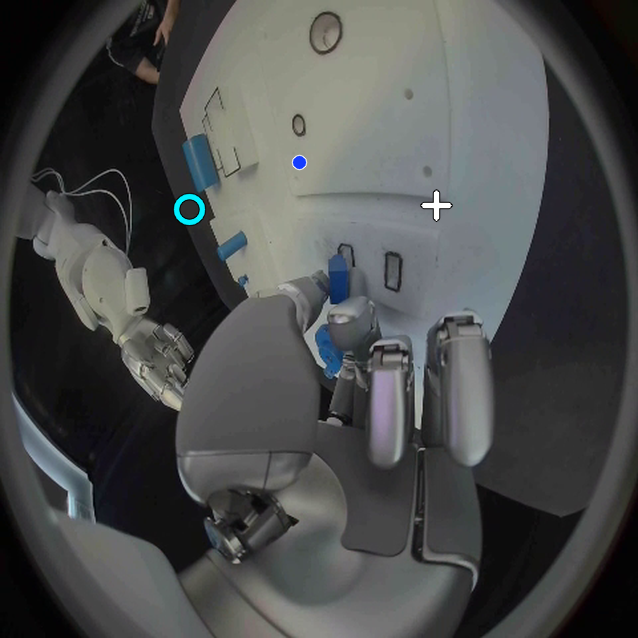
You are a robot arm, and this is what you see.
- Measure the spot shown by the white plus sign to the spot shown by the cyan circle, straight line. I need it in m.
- ~0.579 meters
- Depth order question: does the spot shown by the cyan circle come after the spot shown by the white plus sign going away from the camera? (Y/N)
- Y
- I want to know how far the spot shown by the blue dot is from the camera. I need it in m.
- Maybe 0.112 meters.
